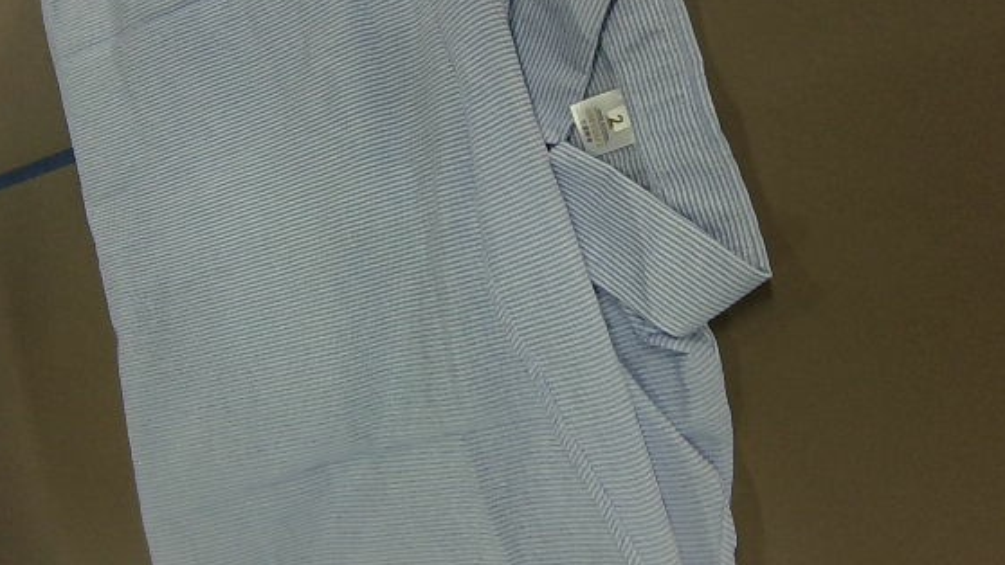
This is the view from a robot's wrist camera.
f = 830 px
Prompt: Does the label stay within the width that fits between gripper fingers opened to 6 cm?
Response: yep

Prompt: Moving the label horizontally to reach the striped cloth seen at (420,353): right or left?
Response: left

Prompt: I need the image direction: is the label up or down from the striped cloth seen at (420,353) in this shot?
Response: up

